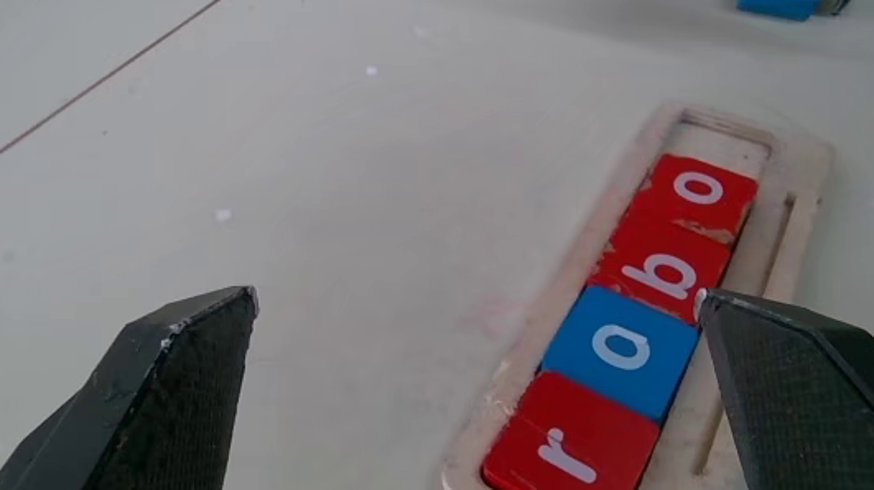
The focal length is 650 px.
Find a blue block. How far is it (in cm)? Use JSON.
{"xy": [621, 347], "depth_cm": 16.8}
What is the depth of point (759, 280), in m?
0.188
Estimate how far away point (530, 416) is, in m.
0.157
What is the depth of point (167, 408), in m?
0.071
